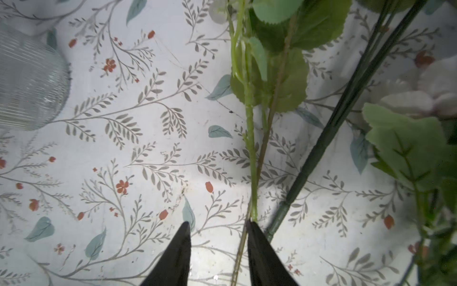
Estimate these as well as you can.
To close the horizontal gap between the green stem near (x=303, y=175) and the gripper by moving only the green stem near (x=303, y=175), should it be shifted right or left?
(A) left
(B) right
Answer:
(A)
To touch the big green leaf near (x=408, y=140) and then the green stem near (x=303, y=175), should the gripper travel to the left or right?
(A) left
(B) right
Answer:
(A)
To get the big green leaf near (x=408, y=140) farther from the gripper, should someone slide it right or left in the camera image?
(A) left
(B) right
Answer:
(B)
